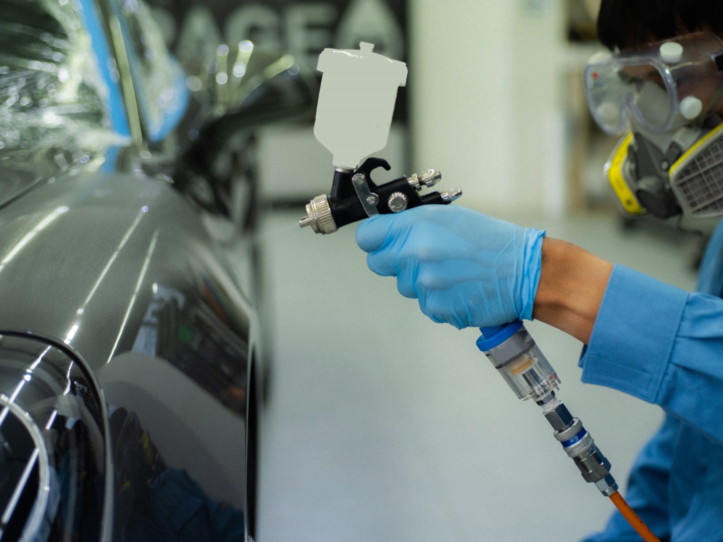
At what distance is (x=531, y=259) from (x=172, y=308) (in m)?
0.40

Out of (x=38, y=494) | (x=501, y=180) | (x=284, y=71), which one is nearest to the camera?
(x=38, y=494)

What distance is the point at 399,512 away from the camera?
4.92 ft

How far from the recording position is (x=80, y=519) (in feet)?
1.65

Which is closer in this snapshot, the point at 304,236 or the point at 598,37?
the point at 598,37

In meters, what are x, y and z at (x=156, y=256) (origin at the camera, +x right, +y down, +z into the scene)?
(-0.23, -0.02, 0.74)

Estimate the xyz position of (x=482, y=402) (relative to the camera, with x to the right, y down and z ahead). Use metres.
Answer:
(0.39, 0.42, 2.14)

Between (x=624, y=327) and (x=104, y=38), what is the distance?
1.25 metres

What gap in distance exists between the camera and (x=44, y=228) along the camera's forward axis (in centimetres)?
72

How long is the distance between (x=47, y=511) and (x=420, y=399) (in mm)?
1747

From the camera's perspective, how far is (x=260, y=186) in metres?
2.92

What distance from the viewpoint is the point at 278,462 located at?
1728mm

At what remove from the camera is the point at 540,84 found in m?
5.82

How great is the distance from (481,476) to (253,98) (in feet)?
3.64

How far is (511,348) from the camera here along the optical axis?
716mm

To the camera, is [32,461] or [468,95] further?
[468,95]

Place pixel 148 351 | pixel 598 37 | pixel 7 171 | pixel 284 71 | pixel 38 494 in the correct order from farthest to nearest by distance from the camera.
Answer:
pixel 284 71 > pixel 598 37 > pixel 7 171 > pixel 148 351 > pixel 38 494

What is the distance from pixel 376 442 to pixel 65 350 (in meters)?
1.39

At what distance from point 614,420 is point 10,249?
1.82 meters

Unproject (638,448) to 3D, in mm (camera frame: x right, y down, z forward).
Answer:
(775, 498, 1860)

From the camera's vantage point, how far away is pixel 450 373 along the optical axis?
2.39m

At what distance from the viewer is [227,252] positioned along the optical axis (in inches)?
50.0
